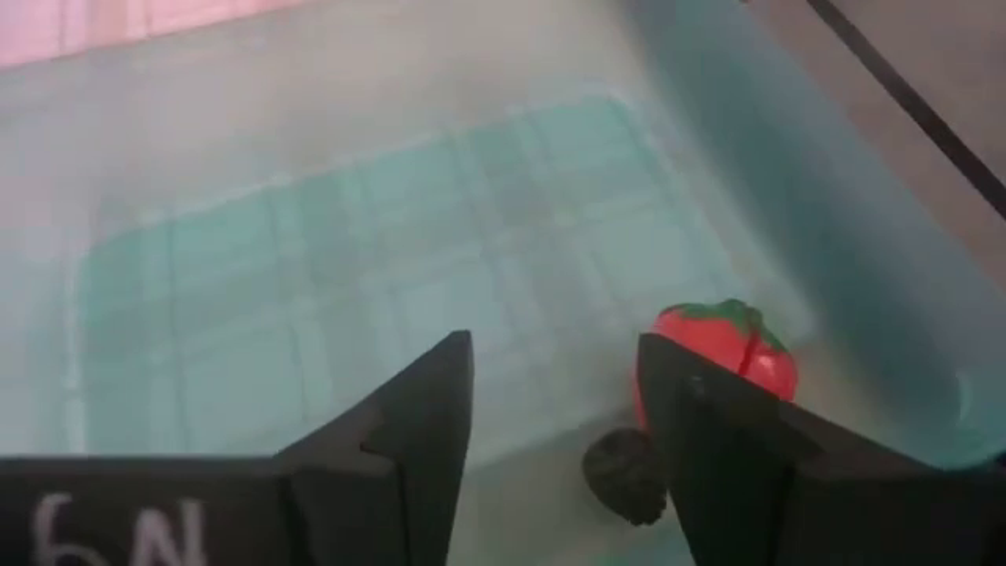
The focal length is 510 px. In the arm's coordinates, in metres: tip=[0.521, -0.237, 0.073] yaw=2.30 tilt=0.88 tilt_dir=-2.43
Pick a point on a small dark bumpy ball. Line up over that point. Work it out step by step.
Small dark bumpy ball: at (620, 463)
Spot straight below the gripper: (526, 441)
Error right in the picture ≈ 0.026 m
Error up in the picture ≈ -0.010 m
Picture right, in the arm's axes = (cos(yaw), sin(yaw)) = (cos(2.30), sin(2.30)) = (-0.666, 0.746)
Picture up, in the arm's axes = (-sin(yaw), cos(yaw)) = (-0.746, -0.666)
Move = error right × picture right + error up × picture up = 0.026 × (-0.666, 0.746) + (-0.010) × (-0.746, -0.666) = (-0.010, 0.026) m
Target = tip + move = (0.521, -0.237) + (-0.010, 0.026) = (0.511, -0.211) m
Length of the move = √((-0.010)² + 0.026²) = 0.028 m
Lined up already (within 0.02 m)? 0.028 ≥ 0.02, so no
